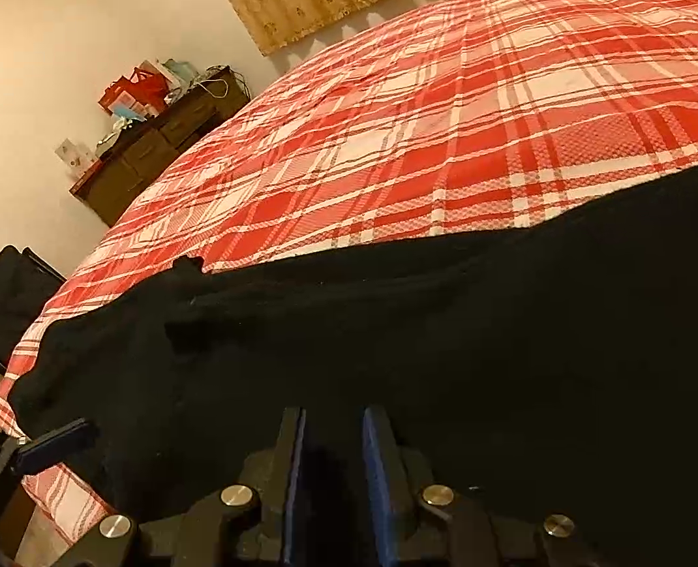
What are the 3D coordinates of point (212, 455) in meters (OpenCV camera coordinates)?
(-0.054, 0.068, 0.141)

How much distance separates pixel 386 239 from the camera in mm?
188

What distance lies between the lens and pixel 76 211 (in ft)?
6.48

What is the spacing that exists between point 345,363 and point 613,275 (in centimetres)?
9.3

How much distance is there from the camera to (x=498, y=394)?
105 millimetres

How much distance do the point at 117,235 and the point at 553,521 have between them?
687 millimetres

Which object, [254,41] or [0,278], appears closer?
[0,278]

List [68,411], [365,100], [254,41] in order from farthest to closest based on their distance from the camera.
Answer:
[254,41], [365,100], [68,411]

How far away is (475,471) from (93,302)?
0.46 m

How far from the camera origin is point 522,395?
0.10 m

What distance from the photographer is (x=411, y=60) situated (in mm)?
477

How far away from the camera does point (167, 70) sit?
231.5cm

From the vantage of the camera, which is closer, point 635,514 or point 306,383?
point 635,514

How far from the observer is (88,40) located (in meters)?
2.04

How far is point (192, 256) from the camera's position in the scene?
0.33 metres

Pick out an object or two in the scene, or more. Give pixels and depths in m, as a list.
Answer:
- black bag [6,301]: 1.471 m
- pants [522,353]: 0.106 m
- dark dresser [157,143]: 1.910 m

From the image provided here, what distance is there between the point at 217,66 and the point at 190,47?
10.78 inches

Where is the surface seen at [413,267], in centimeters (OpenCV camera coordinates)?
(2.5, -0.6, 15.5)
